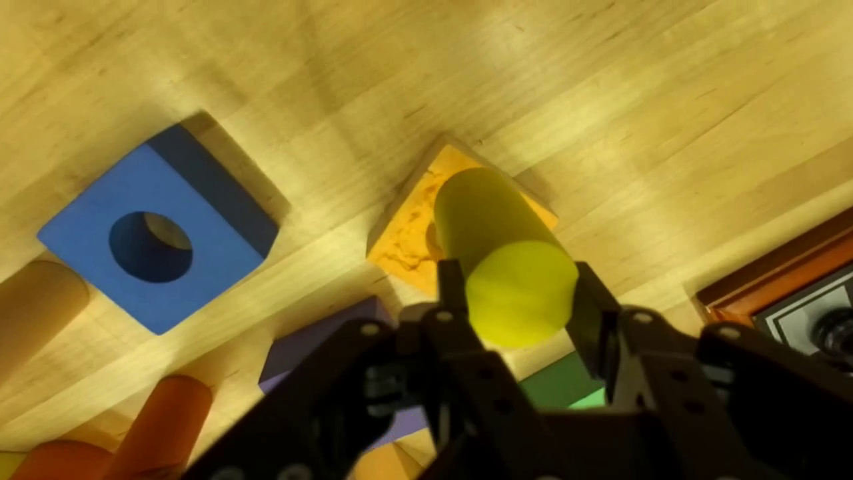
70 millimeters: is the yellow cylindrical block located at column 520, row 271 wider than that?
no
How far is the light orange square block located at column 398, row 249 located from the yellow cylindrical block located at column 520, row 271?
~116 millimeters
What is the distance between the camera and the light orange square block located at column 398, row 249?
~254 millimeters
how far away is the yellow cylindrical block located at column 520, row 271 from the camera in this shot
~147 millimeters
